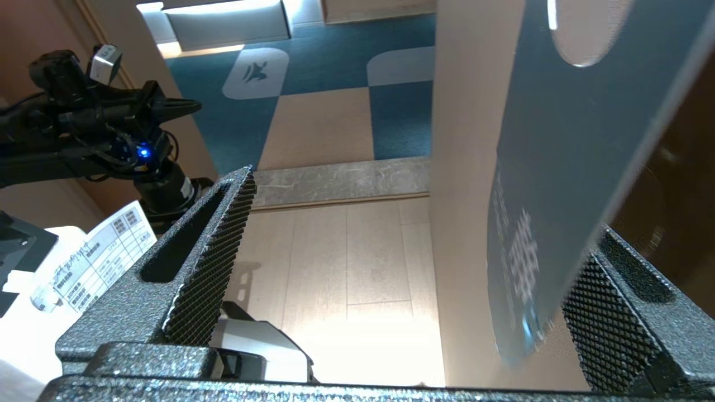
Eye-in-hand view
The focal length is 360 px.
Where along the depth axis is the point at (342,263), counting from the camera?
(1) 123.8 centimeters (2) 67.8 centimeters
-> (1) 123.8 centimeters
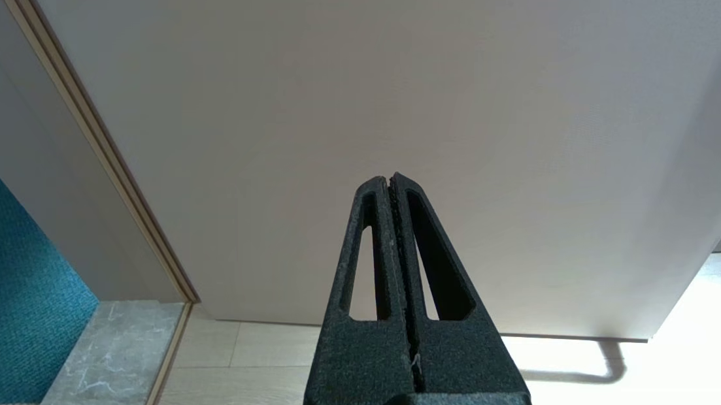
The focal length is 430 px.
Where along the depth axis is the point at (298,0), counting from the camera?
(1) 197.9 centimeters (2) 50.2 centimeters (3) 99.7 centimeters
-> (2) 50.2 centimeters
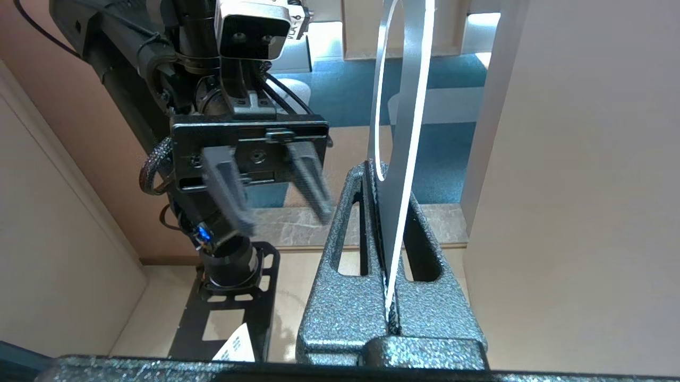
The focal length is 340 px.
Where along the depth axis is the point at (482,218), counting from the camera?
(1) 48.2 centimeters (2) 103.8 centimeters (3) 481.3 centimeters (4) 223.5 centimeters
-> (2) 103.8 centimeters
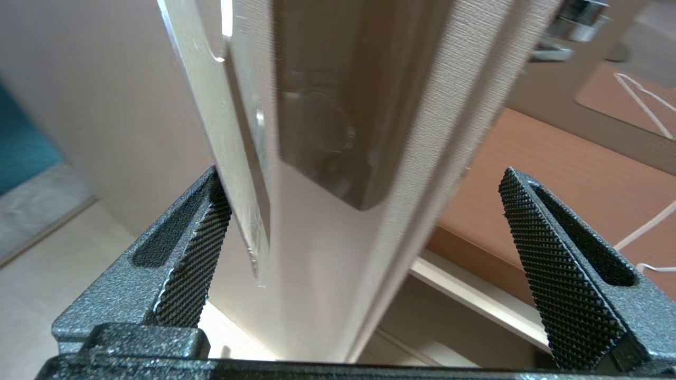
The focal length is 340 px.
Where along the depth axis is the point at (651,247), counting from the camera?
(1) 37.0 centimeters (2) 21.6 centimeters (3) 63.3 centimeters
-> (3) 63.3 centimeters
